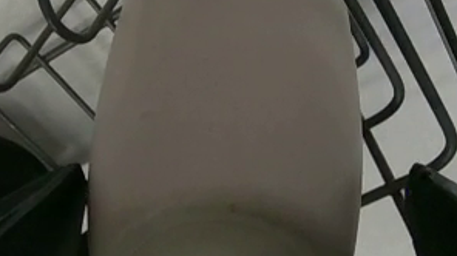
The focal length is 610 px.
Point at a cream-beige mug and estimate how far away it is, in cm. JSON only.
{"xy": [226, 150], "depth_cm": 11.7}
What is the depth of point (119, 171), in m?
0.12
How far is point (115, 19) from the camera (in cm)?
23.4
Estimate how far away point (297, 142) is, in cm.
12.2
